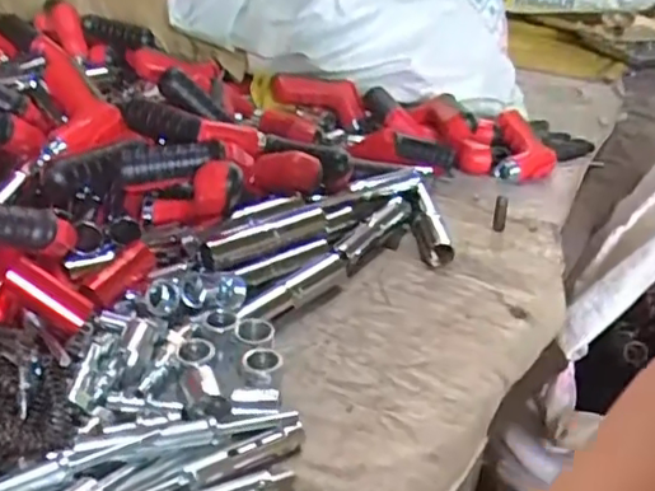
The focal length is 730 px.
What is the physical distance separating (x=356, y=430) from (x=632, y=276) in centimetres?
37.2

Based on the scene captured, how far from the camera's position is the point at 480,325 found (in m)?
0.627

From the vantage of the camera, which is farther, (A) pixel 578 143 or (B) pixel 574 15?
(B) pixel 574 15

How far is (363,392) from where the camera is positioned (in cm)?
54.3

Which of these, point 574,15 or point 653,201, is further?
point 574,15

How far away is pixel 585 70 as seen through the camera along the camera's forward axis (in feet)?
4.476

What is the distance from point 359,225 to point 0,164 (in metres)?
0.379

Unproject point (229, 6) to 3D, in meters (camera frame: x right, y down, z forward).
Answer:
(-0.147, -0.358, 1.087)

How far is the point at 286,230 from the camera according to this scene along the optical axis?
665mm

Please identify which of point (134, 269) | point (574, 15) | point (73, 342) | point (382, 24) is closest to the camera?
point (73, 342)

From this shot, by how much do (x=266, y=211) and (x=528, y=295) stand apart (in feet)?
0.833

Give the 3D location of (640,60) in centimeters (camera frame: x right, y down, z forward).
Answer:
(58.5, -34.6, 139.5)

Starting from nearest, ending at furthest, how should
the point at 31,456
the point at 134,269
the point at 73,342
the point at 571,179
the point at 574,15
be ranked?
the point at 31,456
the point at 73,342
the point at 134,269
the point at 571,179
the point at 574,15

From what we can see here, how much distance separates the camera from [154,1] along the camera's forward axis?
1.108 metres

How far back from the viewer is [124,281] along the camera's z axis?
0.603 metres

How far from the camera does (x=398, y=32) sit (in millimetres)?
1021

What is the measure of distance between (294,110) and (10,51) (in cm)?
38.2

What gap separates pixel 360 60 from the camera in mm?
1014

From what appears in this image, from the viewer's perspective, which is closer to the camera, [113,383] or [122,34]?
[113,383]

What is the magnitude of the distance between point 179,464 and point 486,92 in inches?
30.14

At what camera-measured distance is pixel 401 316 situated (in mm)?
629

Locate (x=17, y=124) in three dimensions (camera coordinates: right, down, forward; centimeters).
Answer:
(-29.0, -11.4, 66.8)

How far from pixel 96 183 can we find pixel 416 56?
542mm
